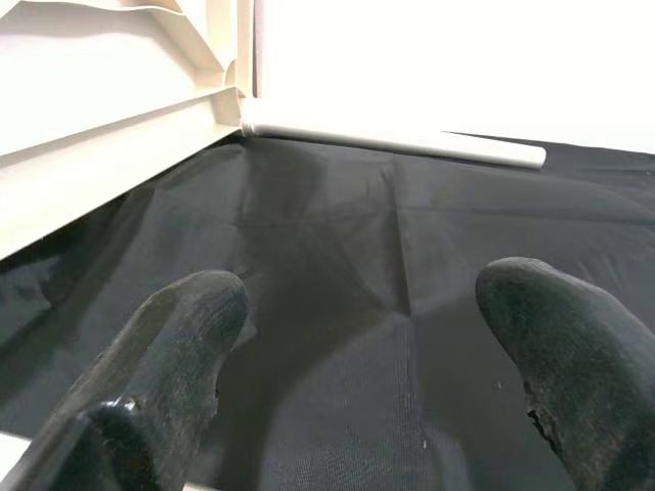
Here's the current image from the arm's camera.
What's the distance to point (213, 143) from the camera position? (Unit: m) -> 0.465 metres
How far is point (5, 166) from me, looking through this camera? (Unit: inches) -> 8.2 inches
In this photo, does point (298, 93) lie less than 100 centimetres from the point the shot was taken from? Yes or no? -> Yes
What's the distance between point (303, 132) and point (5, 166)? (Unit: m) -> 0.327 metres
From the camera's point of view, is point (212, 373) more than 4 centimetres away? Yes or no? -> Yes
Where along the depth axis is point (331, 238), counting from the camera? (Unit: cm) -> 26.1 centimetres
